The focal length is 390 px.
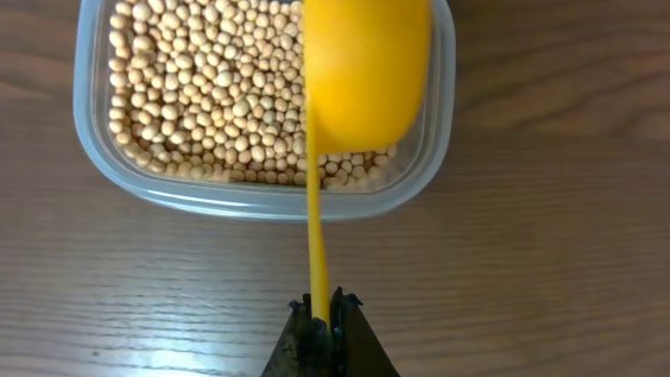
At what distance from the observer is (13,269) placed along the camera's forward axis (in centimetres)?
21.3

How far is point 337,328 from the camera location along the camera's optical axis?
7.8 cm

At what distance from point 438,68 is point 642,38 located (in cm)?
19.1

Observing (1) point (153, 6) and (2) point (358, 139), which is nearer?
(2) point (358, 139)

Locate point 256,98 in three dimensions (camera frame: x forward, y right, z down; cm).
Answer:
(18.7, -3.9, -4.4)

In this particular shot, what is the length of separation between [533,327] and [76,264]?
11.22 inches

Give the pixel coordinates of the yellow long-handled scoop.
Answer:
(366, 63)

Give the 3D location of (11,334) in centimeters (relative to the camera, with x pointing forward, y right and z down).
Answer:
(21.2, -19.0, 8.6)

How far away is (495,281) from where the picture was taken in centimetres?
24.9

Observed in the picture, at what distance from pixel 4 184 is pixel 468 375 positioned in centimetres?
30.4

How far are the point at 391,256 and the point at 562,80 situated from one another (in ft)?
0.525

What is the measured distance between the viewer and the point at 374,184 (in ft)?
0.627

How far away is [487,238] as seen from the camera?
249 mm

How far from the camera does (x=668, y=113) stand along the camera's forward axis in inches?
10.54

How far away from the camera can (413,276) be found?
0.795 ft

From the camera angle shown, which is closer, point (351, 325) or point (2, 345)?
point (351, 325)

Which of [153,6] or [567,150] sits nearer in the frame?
[153,6]

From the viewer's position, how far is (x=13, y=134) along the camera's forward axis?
214 mm
